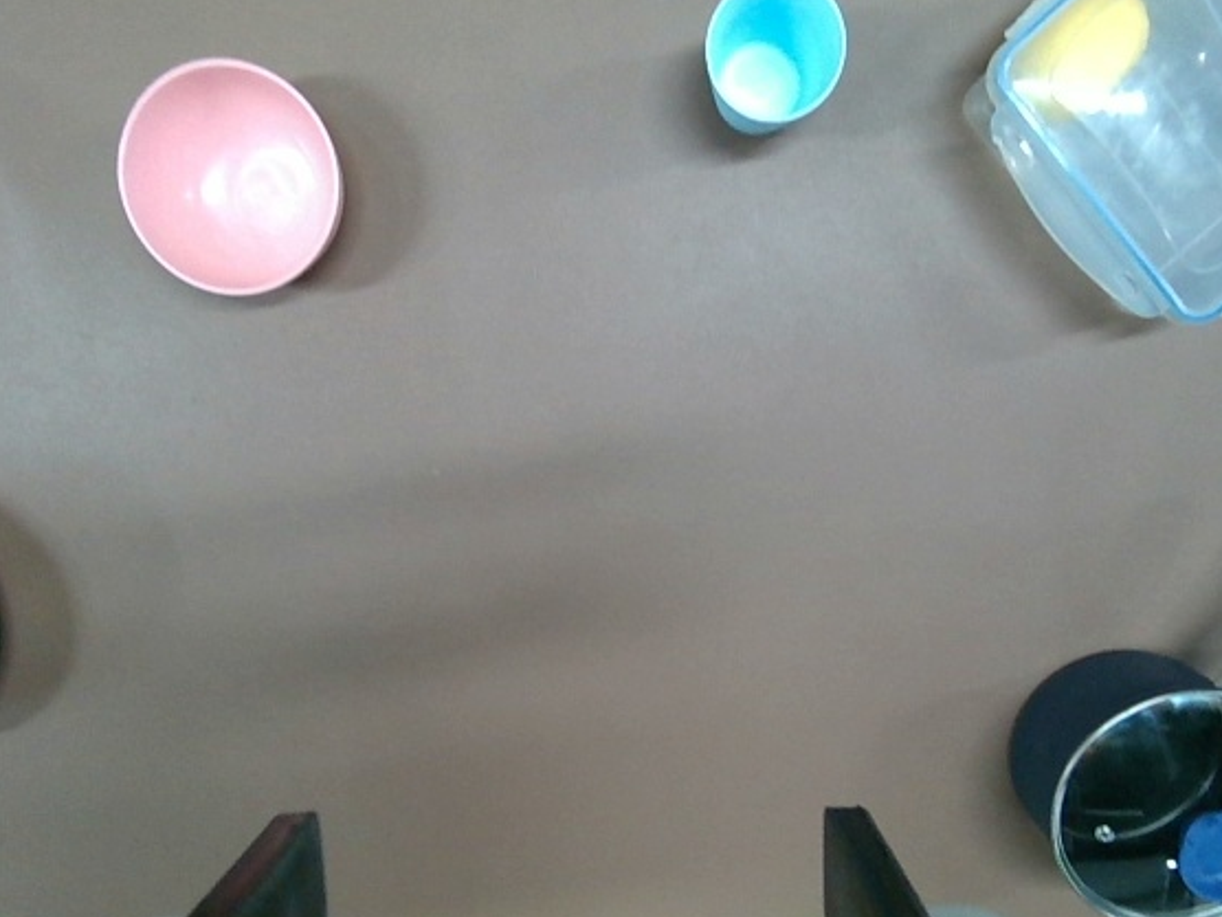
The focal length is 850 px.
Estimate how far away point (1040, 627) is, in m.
0.61
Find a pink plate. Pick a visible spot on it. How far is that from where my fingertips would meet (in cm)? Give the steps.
Where the fingertips would meet: pixel (578, 821), depth ~ 16.4 cm
Pink plate: pixel (225, 168), depth ~ 55.3 cm
Ahead = object depth - fingertip depth = 55.3 - 16.4 = 38.9 cm
Right of the fingertips ~ -25.7 cm
Down from the fingertips ~ -28.5 cm
Distance = sqrt(ahead**2 + right**2 + down**2) = sqrt(38.9**2 + (-25.7)**2 + (-28.5)**2) = 54.6 cm
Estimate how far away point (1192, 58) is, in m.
0.48
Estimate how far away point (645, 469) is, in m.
0.60
